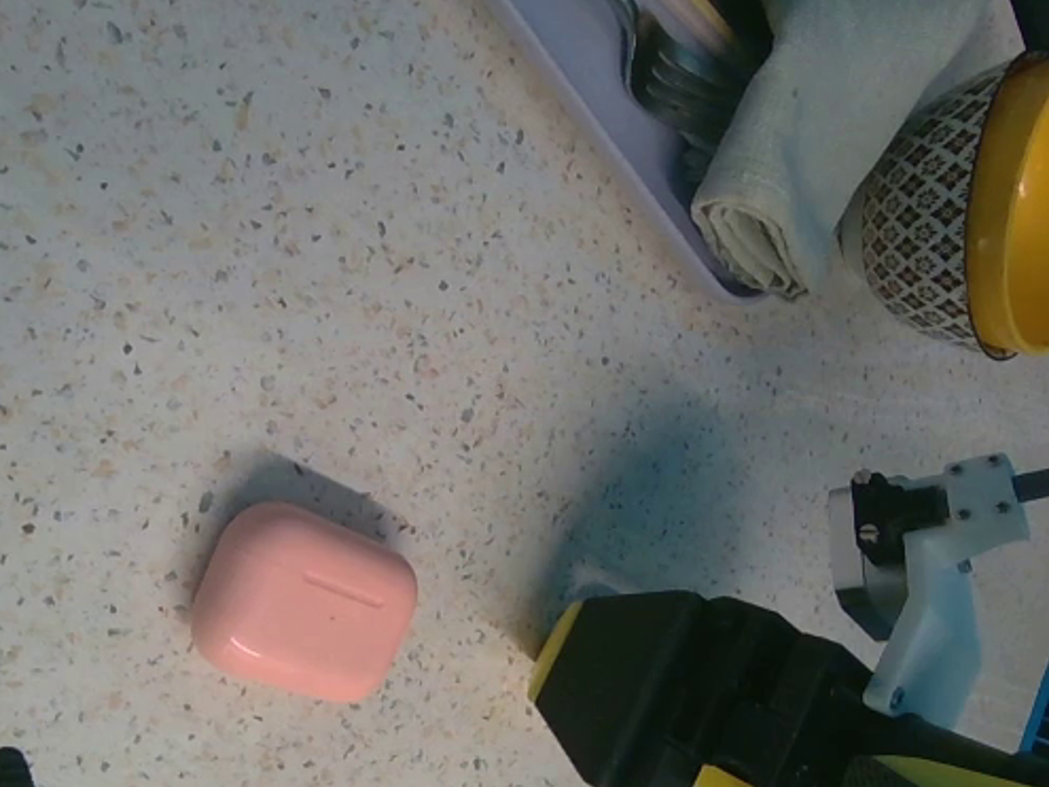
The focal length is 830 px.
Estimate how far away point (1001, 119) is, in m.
0.291
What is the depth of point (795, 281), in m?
0.286
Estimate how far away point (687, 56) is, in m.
0.265
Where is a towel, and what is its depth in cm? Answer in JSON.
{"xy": [857, 56], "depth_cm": 26.7}
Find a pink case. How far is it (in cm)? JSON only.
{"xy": [301, 609], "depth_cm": 20.3}
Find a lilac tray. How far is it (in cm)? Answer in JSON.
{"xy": [560, 24], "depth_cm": 24.0}
